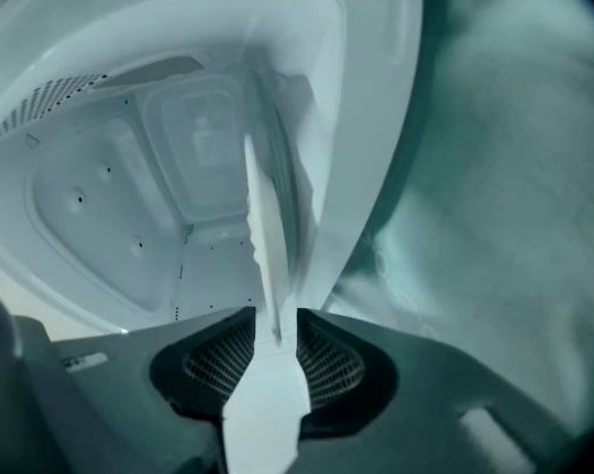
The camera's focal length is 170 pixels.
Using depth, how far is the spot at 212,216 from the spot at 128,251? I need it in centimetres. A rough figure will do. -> 20 centimeters
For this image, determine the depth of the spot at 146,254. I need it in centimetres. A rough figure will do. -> 21 centimeters
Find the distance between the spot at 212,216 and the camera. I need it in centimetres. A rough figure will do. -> 35 centimeters
